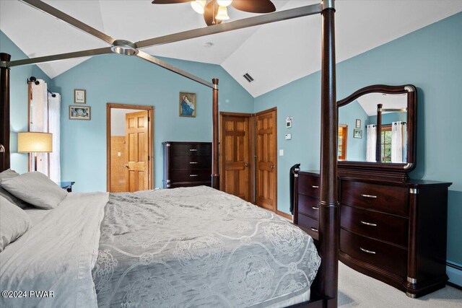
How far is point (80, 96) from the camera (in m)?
4.469
